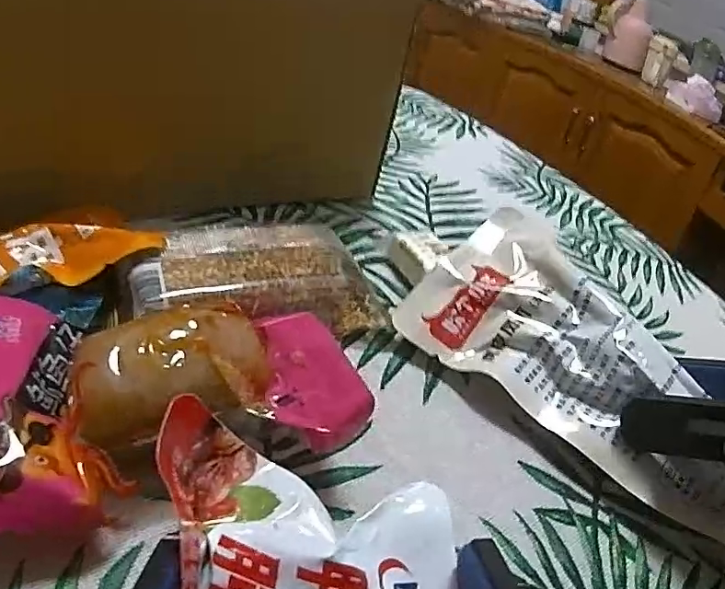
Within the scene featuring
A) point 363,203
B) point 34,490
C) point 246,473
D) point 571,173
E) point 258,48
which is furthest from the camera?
point 571,173

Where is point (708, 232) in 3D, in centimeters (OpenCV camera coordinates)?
(86.1, -19.5, 122.1)

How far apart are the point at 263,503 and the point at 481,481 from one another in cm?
7.1

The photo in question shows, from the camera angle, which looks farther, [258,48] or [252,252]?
[258,48]

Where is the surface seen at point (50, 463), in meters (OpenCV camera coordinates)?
(-0.066, 0.033, 0.101)

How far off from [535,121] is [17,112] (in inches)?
61.66

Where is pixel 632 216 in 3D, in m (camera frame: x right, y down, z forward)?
(0.688, -0.225, 1.330)

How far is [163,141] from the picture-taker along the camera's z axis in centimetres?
22.2

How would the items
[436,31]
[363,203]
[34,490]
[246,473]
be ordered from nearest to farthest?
[34,490] < [246,473] < [363,203] < [436,31]

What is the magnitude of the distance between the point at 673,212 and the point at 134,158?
1320 mm

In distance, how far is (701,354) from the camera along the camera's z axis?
252 mm

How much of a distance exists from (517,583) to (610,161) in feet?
4.809

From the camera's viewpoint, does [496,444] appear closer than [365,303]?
Yes

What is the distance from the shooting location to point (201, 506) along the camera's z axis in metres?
0.109

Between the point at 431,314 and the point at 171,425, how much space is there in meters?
0.110

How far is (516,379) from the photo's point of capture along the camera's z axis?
7.04 inches

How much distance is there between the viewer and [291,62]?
0.226 metres

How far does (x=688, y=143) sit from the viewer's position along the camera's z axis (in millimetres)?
1148

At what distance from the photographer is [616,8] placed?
56.61 inches

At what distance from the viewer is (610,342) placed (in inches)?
6.84

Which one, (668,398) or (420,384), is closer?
(668,398)

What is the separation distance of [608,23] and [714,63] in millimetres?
351

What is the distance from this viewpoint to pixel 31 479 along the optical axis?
97 mm
